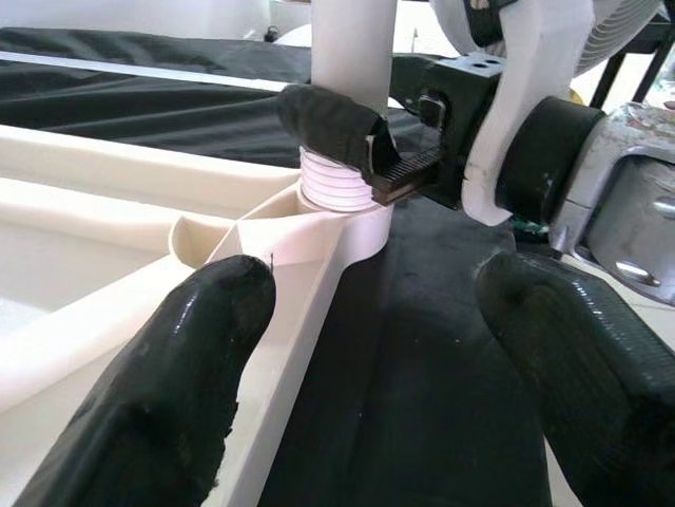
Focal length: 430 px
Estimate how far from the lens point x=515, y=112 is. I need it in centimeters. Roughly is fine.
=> Point x=515, y=112 has a depth from the camera of 14cm.
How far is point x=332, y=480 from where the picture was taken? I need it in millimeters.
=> In this image, the depth of point x=332, y=480 is roughly 156mm.
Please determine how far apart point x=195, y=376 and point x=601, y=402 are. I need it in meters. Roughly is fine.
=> The direct distance between point x=195, y=376 and point x=601, y=402 works out to 0.06m.
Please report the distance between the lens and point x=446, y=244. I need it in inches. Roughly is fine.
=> In camera coordinates, point x=446, y=244 has a depth of 10in.
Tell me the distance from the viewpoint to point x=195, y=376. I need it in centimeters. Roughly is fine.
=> Point x=195, y=376 appears at a camera distance of 6cm.
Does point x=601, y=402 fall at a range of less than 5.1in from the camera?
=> yes
